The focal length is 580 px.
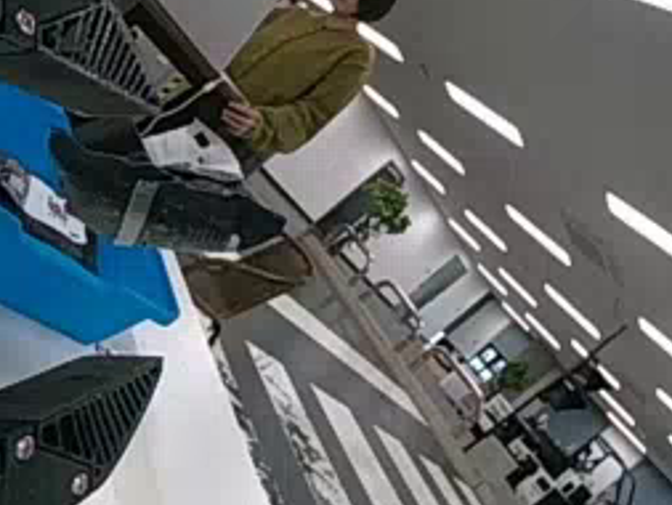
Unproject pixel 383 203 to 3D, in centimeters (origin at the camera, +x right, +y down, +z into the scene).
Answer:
(55.0, -56.8, 658.2)

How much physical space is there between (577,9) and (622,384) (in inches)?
230.32

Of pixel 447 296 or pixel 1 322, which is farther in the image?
pixel 447 296

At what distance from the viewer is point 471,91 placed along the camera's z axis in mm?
5681

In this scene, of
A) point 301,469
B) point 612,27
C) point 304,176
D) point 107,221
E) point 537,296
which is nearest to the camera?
point 107,221

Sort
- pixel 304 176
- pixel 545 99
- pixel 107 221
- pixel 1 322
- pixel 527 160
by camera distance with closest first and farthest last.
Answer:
1. pixel 107 221
2. pixel 1 322
3. pixel 545 99
4. pixel 527 160
5. pixel 304 176

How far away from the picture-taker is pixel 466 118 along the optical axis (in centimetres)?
624.4

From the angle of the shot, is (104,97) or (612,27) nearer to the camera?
(104,97)

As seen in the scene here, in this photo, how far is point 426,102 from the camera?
22.965 feet

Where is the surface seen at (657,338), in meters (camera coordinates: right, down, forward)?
(3.449, 0.926, 6.074)

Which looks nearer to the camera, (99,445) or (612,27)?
(99,445)

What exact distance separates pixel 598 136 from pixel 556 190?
4.698ft

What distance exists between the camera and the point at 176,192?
355 millimetres

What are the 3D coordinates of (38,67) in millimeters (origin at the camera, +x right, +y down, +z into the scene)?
(-78, -49, 152)

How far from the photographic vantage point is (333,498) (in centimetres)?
290.1

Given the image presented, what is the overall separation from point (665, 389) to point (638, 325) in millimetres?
1312

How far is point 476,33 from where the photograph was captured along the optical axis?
4.743m

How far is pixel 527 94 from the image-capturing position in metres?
4.714

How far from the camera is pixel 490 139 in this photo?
6.164 metres

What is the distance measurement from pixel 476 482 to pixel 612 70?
465.6 centimetres

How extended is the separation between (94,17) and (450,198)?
7.635m

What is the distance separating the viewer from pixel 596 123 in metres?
4.075

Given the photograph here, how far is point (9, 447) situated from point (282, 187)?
6.345 meters
